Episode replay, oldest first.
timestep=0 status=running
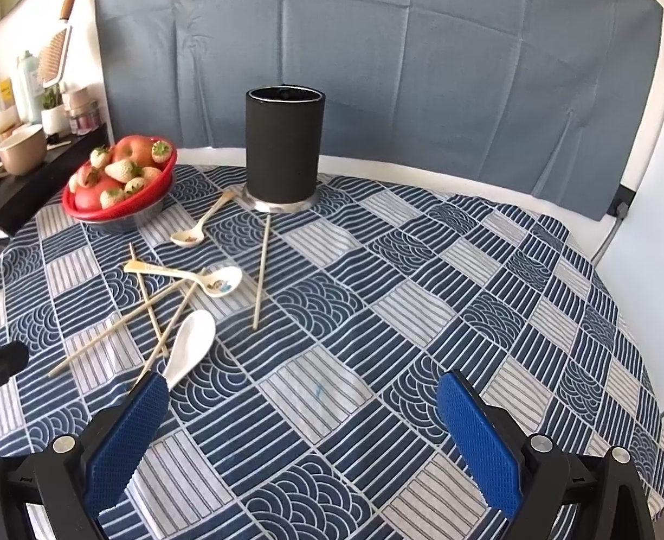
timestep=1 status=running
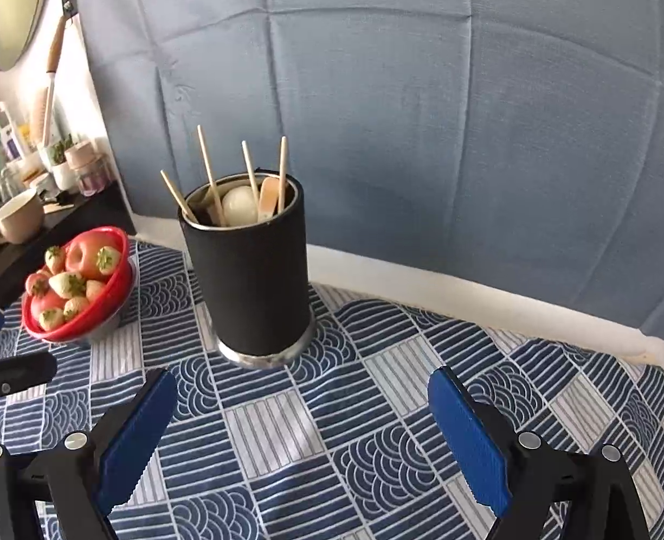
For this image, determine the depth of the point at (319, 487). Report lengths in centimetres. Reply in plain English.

Roughly 23.2 cm.

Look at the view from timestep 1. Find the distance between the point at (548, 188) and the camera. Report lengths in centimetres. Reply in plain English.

29.1 cm from the camera.

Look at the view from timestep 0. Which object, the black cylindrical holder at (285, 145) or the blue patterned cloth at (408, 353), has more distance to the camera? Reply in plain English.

The black cylindrical holder is farther.

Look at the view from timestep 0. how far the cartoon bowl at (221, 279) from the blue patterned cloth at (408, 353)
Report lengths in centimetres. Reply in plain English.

Best guess: 21.4 cm.

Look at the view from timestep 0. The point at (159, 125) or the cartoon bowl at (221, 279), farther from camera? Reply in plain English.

That's the point at (159, 125).

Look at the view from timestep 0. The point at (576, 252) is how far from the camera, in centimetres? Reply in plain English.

Roughly 52.4 cm from the viewpoint.

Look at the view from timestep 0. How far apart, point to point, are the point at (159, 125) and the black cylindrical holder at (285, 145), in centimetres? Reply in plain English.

Close to 35.6 cm.

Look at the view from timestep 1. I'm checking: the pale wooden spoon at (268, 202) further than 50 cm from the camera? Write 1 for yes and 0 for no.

0

